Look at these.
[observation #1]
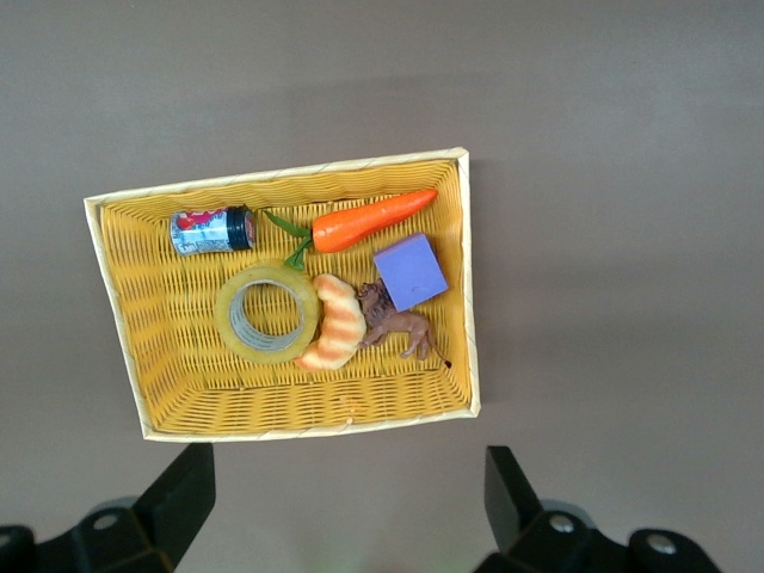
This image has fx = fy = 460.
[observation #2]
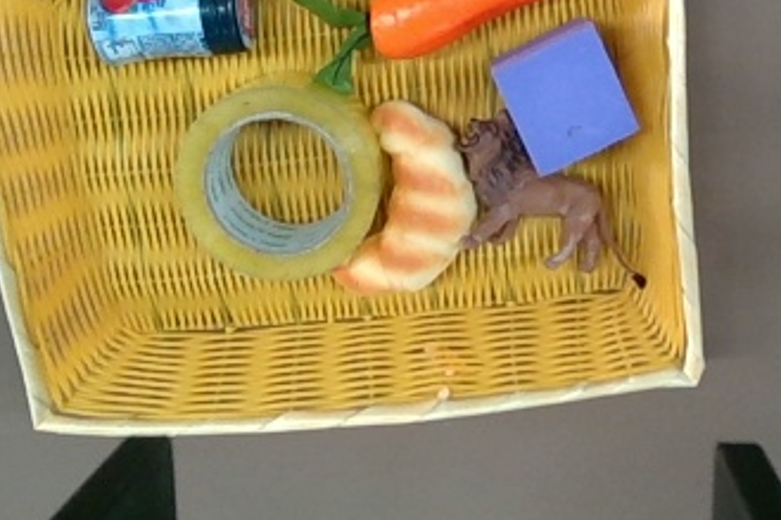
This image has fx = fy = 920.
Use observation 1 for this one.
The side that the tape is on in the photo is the left.
